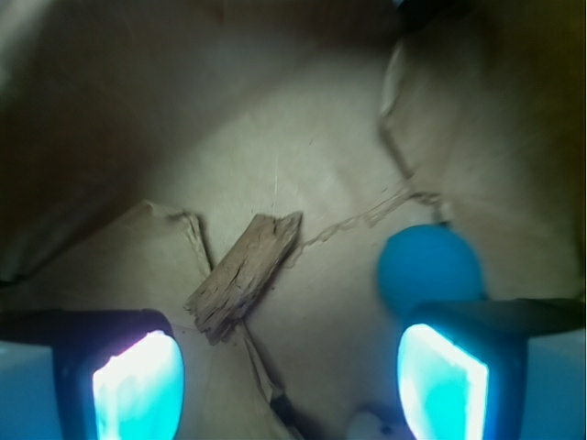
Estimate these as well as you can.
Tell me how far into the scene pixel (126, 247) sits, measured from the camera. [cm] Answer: around 14.7 cm
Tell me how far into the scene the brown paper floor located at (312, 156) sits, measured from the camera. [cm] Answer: around 14.9 cm
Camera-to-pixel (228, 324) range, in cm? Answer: around 13.4 cm
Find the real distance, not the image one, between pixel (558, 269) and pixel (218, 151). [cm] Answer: around 17.4 cm
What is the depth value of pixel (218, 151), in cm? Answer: around 15.2 cm
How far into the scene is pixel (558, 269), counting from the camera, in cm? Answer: around 13.1 cm
